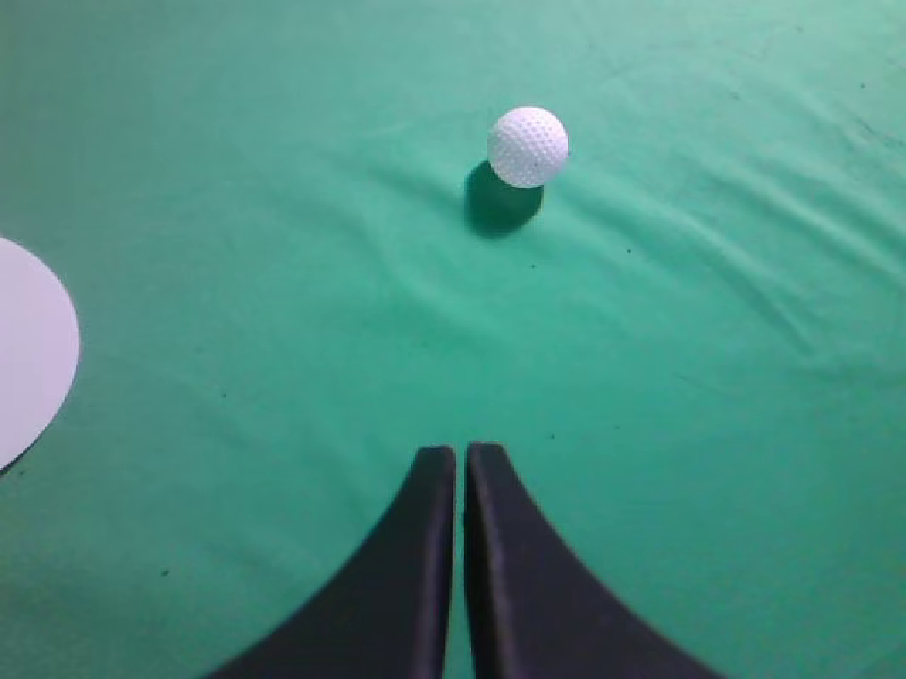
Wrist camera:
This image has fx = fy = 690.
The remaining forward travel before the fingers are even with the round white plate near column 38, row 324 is 17.8 centimetres.
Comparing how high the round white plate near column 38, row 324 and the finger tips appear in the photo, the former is higher.
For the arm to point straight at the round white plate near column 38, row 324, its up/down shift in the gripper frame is 3.9 centimetres down.
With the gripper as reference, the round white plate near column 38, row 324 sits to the left.
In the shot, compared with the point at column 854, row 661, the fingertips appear higher.
